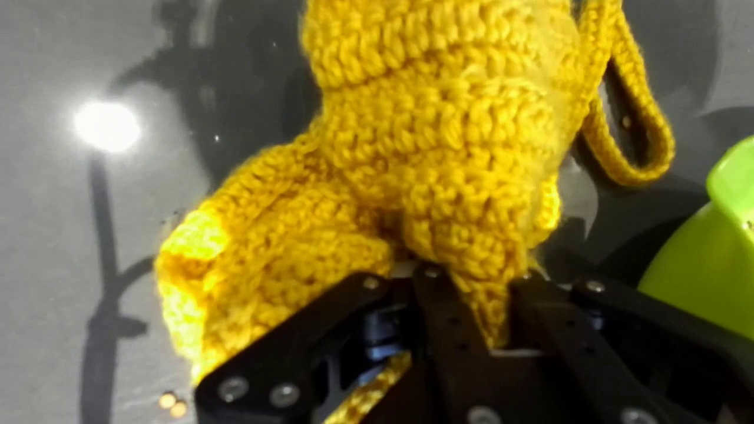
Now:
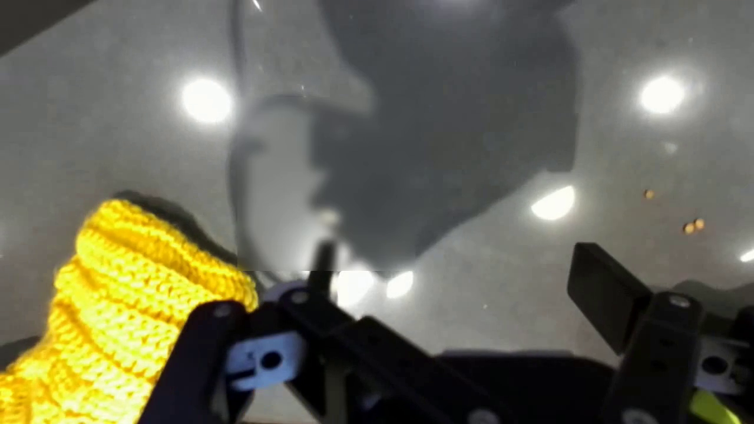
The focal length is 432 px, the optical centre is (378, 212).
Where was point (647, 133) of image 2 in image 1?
out of view
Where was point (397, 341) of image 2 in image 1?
on the gripper
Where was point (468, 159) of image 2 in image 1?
out of view
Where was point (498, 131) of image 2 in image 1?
out of view
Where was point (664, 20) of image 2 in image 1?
out of view
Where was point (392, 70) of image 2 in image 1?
out of view
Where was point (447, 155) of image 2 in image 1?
out of view
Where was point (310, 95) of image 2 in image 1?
out of view
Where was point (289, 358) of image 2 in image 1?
on the gripper
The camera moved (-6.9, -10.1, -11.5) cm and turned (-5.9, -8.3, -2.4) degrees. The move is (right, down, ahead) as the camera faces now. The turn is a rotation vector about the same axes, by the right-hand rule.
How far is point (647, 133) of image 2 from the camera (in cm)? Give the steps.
In image 1: out of view, so can't triangulate
Estimated depth ≈ 28.3 cm
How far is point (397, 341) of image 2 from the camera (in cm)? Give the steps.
In image 1: it moves with the camera, so can't triangulate
Estimated depth ≈ 9.0 cm
